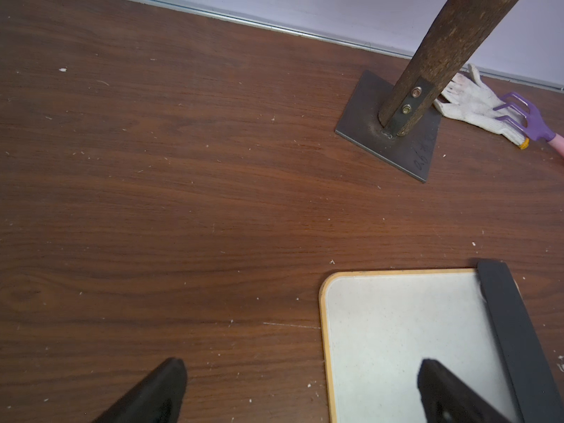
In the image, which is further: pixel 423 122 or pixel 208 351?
pixel 423 122

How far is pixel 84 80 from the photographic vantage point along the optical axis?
11.68 inches

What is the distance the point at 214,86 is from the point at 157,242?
0.20 metres

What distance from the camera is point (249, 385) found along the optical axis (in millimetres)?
195

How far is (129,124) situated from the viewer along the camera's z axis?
281 mm

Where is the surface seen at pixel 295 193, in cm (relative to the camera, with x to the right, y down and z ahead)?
(1.6, -1.8, 27.4)

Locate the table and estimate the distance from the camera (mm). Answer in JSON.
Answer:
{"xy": [146, 219], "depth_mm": 240}

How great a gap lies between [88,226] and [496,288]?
43.6cm

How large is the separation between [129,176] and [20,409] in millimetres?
186

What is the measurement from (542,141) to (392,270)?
1.333 feet

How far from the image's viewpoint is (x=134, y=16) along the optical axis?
0.35m

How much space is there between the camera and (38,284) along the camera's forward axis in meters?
0.21

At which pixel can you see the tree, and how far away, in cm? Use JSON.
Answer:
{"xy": [435, 62], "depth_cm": 24.0}

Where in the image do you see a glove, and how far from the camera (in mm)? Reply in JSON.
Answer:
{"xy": [476, 106], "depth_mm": 377}

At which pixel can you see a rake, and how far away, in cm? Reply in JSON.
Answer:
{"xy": [534, 124], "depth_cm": 36.9}

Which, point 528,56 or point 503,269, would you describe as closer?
point 503,269

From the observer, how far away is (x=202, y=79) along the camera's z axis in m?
0.32

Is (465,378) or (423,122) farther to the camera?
(423,122)

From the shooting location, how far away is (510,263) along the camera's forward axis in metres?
0.28

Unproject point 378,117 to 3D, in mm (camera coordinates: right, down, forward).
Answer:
(138, -124, 335)

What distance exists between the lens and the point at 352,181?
0.29 metres
